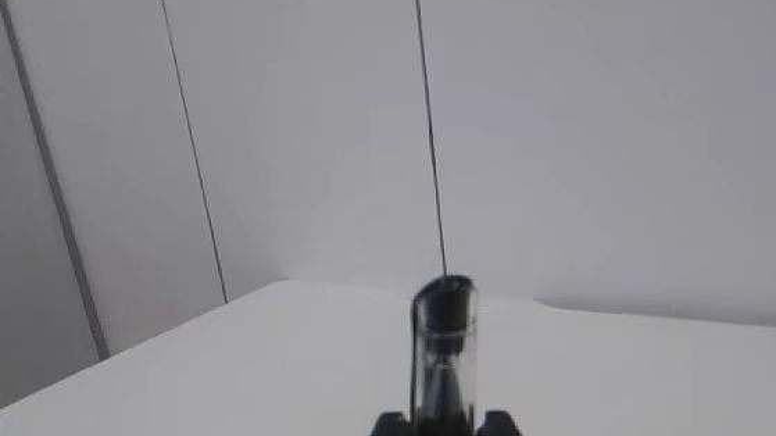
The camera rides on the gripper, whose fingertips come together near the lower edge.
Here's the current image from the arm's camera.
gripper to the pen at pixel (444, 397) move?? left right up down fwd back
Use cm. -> right 0.1, then up 1.2, then back 0.8
